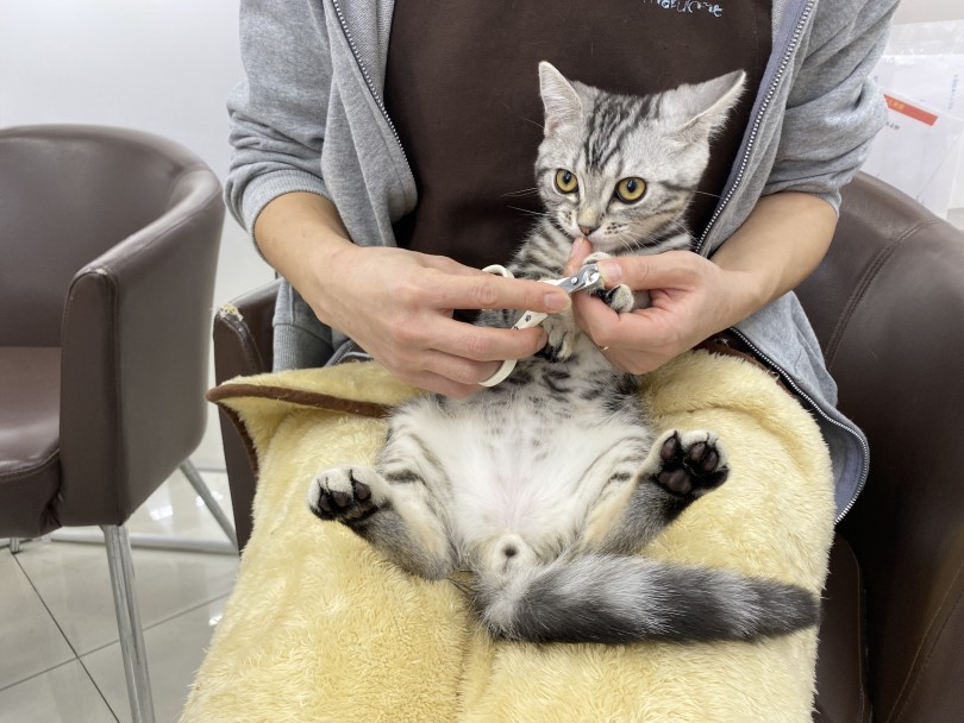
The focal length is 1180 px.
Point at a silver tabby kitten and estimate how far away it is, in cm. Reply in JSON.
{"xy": [570, 420], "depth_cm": 75.9}
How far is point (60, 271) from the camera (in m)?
1.10
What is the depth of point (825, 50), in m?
0.75
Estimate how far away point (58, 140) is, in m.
1.10
